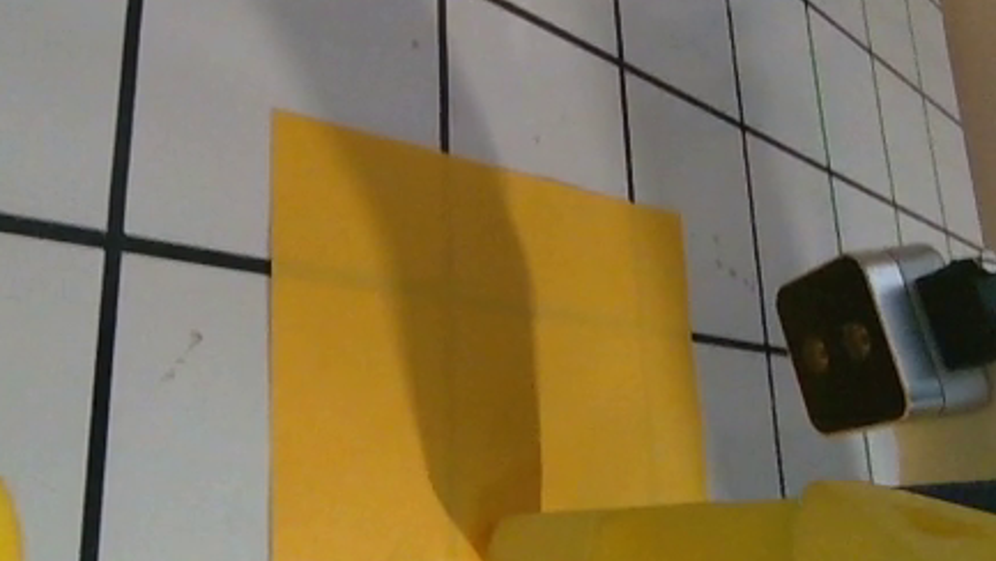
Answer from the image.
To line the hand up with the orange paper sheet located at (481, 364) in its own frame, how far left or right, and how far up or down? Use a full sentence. The sideways and vertical offset from the gripper's axis to the orange paper sheet located at (481, 364) is 2.4 centimetres right and 8.5 centimetres down.
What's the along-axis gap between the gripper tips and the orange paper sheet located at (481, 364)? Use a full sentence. The orange paper sheet located at (481, 364) lies ahead of the gripper tips, along the gripper axis, by 13.9 centimetres.
